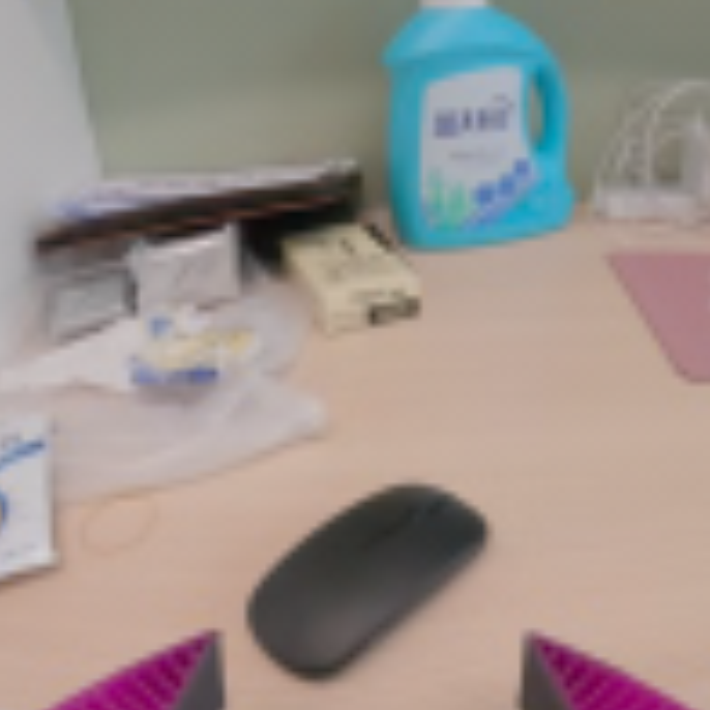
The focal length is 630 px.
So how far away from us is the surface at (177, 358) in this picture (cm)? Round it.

Approx. 38 cm.

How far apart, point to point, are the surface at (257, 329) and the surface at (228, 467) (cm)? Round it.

Approx. 10 cm.

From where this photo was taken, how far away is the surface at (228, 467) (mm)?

Approx. 340 mm.

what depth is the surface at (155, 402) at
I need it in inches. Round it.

Approx. 15 in.

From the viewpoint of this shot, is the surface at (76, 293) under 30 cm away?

Nope.

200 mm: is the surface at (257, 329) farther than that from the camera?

Yep.

